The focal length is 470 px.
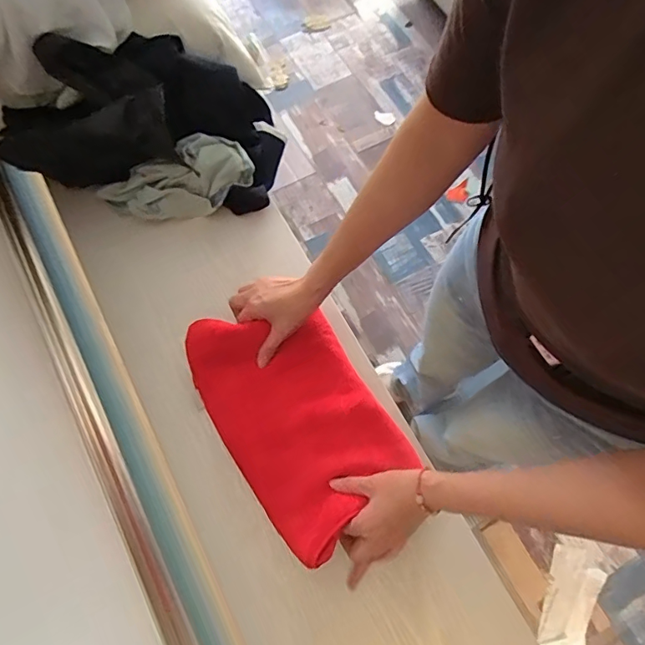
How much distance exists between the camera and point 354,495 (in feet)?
1.731

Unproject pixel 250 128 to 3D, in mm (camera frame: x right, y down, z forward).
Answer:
(-107, -288, 694)

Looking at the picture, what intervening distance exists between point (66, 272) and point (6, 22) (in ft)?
1.019

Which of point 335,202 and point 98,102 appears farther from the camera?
point 335,202

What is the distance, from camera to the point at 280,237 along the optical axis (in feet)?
2.287

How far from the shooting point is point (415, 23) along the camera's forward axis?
1.706 m

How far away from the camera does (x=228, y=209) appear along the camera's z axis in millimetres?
676

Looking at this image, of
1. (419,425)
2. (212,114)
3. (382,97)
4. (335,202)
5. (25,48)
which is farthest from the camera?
(382,97)

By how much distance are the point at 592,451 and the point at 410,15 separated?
5.713 feet

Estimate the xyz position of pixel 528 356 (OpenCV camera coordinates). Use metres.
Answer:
(0.210, 0.035, 0.478)

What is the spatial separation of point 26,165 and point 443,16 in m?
1.639

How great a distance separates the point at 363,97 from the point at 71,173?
1286 millimetres

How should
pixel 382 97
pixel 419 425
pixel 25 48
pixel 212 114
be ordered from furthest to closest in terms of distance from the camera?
1. pixel 382 97
2. pixel 419 425
3. pixel 212 114
4. pixel 25 48

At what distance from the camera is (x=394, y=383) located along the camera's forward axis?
1.258 metres

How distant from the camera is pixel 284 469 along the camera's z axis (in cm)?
56.2

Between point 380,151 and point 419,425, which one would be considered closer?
point 419,425

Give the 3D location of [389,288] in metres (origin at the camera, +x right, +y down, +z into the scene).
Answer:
(0.202, -0.101, 1.403)

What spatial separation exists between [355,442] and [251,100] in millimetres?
505

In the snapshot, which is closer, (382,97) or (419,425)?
(419,425)

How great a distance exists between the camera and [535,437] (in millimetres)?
592

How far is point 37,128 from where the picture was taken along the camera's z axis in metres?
0.547

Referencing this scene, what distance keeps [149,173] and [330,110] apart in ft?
3.855

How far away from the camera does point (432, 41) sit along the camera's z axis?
1715 mm
